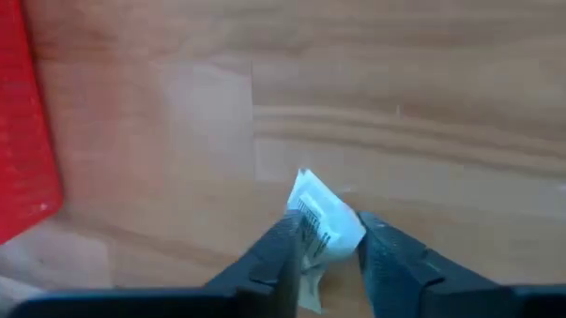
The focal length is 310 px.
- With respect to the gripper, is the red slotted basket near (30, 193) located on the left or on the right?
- left
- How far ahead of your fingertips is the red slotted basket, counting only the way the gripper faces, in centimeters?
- 2.6 centimeters
